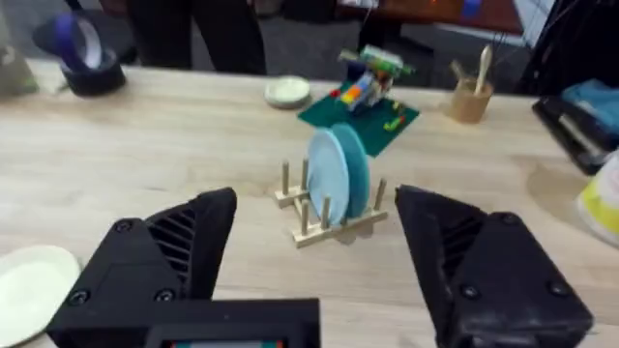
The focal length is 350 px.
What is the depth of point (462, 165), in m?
0.55
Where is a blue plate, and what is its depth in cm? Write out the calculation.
Pixel: (344, 131)
Edge pixels: (345, 124), (362, 212)
Apparent size = √((362 - 345)² + (212 - 124)²) = 90 px
Physical size ≈ 10.3 cm
Depth = focal length × physical size / apparent size = 350 × 10.3 / 90 = 40.1 cm
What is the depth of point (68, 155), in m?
0.53
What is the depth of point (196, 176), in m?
0.51
